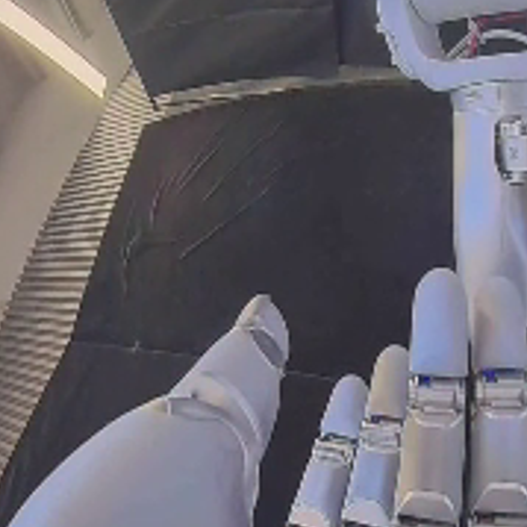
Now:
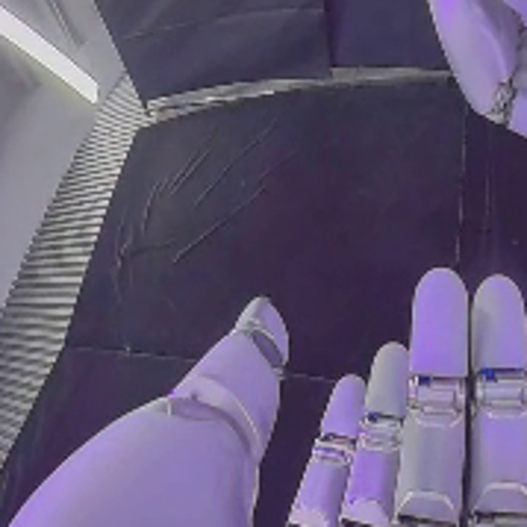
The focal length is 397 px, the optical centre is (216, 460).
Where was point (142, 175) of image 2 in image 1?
[150, 170]
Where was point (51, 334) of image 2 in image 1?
[58, 328]
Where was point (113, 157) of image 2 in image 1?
[121, 151]
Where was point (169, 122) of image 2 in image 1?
[175, 118]
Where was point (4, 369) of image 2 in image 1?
[12, 362]
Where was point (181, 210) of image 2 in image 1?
[188, 207]
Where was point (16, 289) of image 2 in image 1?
[22, 283]
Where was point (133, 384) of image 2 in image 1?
[141, 379]
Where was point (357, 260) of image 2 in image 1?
[364, 261]
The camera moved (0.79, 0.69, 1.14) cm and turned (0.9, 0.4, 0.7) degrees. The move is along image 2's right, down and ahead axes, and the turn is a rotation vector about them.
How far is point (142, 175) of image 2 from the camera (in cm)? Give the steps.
Match in image 1: (150, 170)
Lens distortion: too large to triangulate
Depth by eye ≈ 114.0 cm
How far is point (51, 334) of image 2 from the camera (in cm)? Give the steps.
Match in image 1: (58, 328)
Lens distortion: too large to triangulate
Depth by eye ≈ 117.8 cm
